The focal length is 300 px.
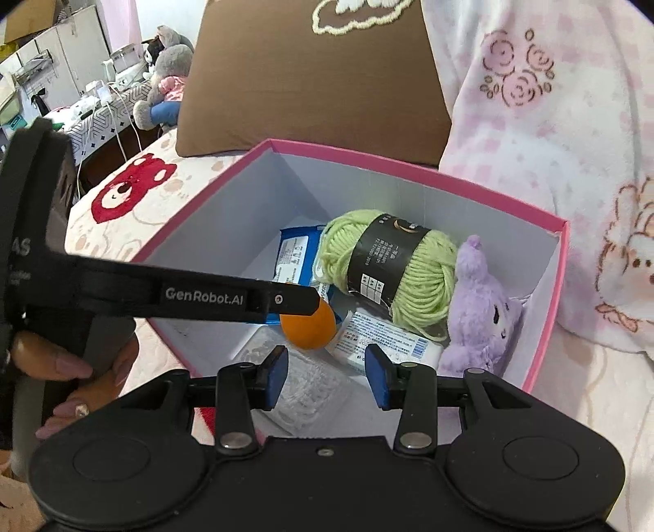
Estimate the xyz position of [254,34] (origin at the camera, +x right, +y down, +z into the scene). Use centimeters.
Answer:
(-11.5, -41.2, 36.5)

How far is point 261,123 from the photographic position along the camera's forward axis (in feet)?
1.401

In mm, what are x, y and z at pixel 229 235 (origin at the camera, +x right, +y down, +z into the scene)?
(-98, -51, 301)

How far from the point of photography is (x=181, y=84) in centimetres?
85.0

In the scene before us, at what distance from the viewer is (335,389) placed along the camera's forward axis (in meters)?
0.229

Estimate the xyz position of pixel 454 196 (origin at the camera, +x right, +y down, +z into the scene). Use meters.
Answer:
(0.094, -0.064, 0.201)

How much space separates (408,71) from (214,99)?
1.192 ft

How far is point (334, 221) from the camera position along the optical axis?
0.815 ft

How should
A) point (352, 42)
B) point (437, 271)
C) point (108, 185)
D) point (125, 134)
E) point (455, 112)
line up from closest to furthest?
point (437, 271) → point (455, 112) → point (352, 42) → point (108, 185) → point (125, 134)

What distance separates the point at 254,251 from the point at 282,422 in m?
0.193

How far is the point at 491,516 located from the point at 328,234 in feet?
0.751

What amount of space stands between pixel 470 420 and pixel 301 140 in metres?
0.431

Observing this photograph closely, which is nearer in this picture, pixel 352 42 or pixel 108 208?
pixel 352 42

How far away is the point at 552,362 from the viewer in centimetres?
19.7

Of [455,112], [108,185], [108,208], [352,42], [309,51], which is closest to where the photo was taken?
[455,112]

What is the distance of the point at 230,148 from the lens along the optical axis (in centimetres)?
50.5

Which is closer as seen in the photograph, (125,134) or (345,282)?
(345,282)

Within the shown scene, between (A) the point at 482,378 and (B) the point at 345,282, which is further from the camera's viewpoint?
(B) the point at 345,282

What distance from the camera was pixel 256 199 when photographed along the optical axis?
1.011 ft

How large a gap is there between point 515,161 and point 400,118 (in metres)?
0.161

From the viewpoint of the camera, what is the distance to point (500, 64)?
0.171 meters

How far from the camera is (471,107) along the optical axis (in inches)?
8.38

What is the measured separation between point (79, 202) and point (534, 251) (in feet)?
2.971
